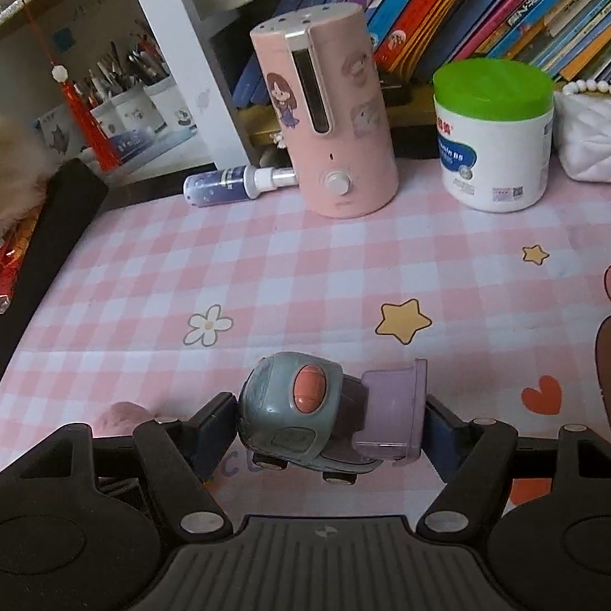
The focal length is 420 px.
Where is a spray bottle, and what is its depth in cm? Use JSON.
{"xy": [233, 184], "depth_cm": 37.2}
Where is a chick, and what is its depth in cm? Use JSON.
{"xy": [122, 415], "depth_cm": 21.6}
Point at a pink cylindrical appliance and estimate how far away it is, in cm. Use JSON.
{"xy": [333, 117], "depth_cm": 26.5}
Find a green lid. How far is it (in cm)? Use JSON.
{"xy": [494, 91], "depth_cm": 24.0}
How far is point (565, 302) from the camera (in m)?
0.24
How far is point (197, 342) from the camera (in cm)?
29.2
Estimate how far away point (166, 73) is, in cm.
50.4
